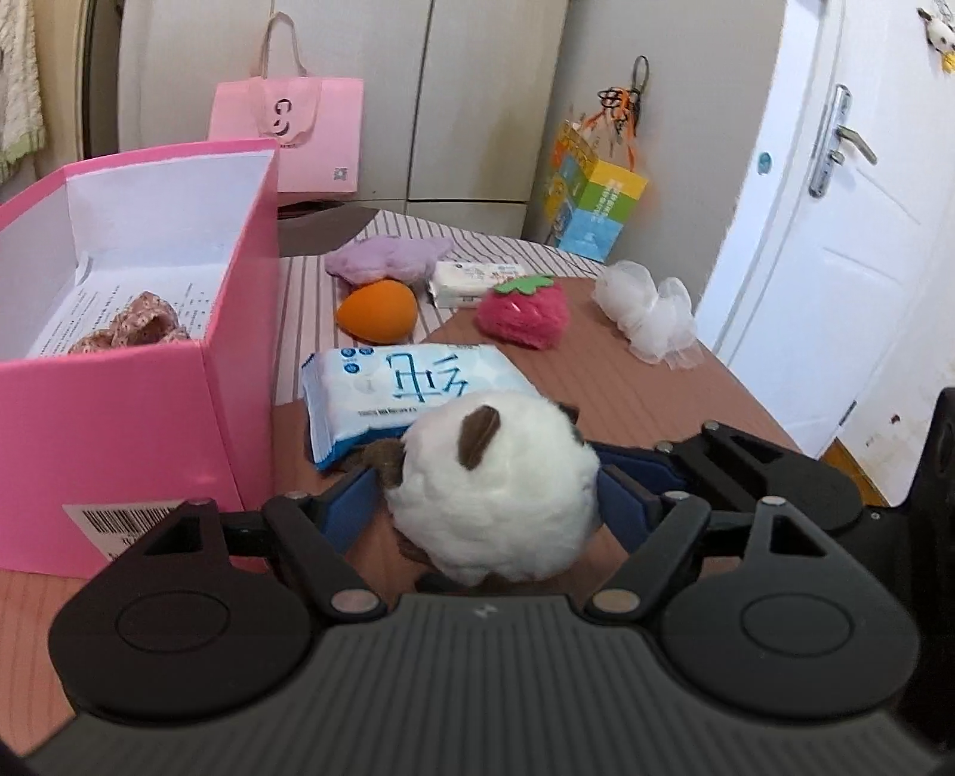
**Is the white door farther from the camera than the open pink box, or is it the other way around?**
The white door.

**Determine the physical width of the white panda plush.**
68mm.

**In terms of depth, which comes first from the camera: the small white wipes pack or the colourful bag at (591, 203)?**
The small white wipes pack.

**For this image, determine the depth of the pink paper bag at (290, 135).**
723mm.

